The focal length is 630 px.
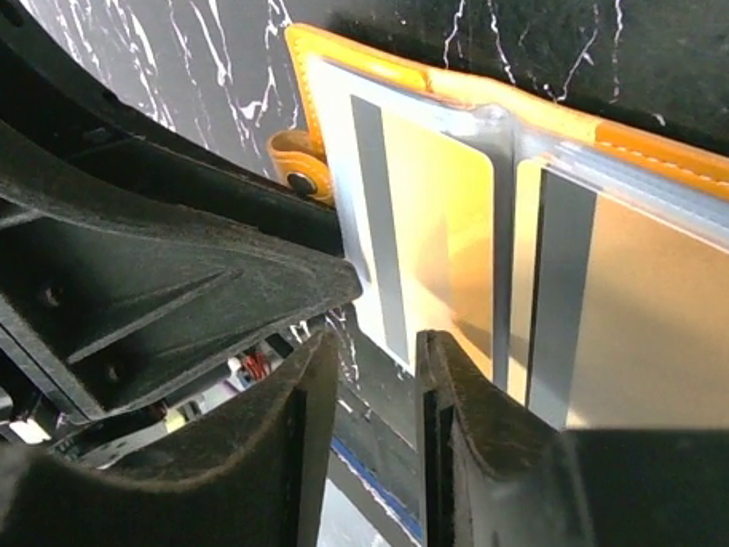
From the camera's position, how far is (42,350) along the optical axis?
16.2 centimetres

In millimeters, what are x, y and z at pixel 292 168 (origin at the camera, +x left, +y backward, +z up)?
(21, -190, 32)

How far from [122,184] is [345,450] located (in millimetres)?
224

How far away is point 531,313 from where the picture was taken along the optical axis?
0.436ft

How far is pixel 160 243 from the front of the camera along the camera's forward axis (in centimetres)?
16.1

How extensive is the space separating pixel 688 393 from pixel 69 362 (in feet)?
0.48

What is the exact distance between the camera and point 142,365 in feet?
0.60

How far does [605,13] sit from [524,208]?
0.04 m

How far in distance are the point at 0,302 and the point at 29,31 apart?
0.07m

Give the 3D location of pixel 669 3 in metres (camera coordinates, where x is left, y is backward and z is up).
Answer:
(-0.045, -0.089, 0.040)

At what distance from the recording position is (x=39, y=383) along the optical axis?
17.0cm

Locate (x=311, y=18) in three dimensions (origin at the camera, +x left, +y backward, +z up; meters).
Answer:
(0.014, -0.173, 0.070)

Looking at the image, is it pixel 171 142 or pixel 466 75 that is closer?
pixel 466 75

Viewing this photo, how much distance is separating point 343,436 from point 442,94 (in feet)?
0.83

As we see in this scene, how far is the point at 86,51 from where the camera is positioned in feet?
1.38

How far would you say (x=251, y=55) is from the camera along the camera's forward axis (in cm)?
21.6

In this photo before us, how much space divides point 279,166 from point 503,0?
0.10m

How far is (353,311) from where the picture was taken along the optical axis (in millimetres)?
247

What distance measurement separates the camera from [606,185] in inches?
4.01

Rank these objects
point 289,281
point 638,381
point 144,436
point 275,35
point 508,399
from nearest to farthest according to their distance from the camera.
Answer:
point 508,399
point 638,381
point 289,281
point 275,35
point 144,436

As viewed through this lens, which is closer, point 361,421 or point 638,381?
point 638,381

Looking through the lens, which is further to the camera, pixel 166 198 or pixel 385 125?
pixel 166 198

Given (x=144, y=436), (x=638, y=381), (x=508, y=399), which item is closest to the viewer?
(x=508, y=399)
